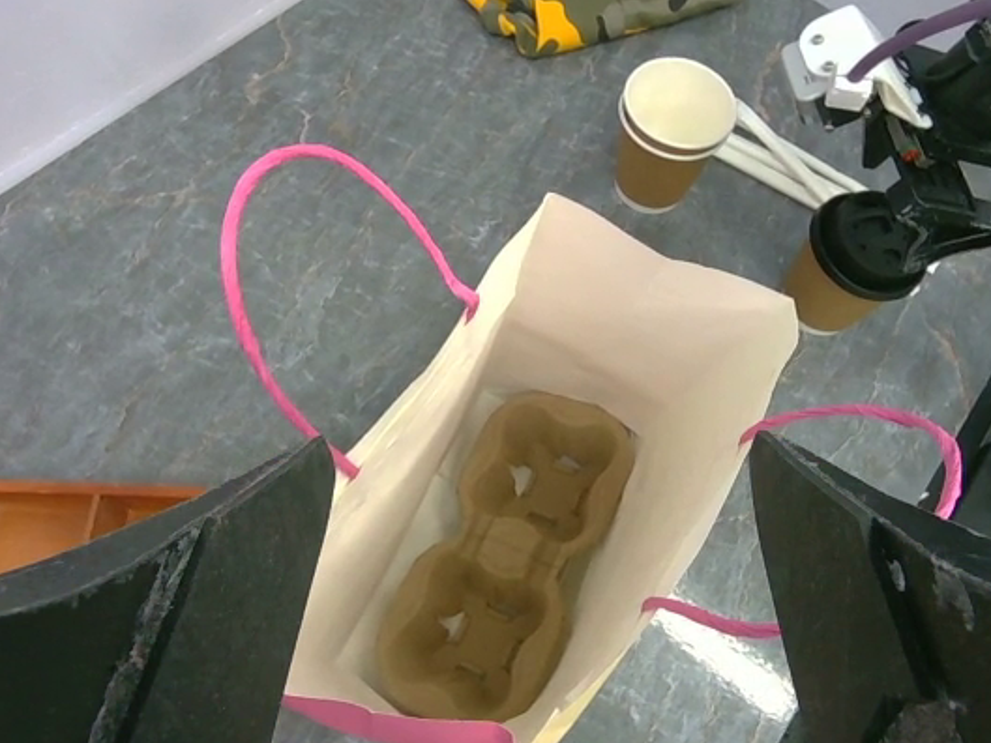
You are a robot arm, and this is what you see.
What's the z-distance of the black lid at (858, 236) from the camera? [centimeters] No need to be exact.

About 52 cm from the camera.

Does a 10 cm opening suffice to grasp the cup at (675, 101) across its width? (yes/no)

Yes

How big is the cup at (675, 101) along its longest side? [centimeters] No need to be exact.

Estimated 12 cm.

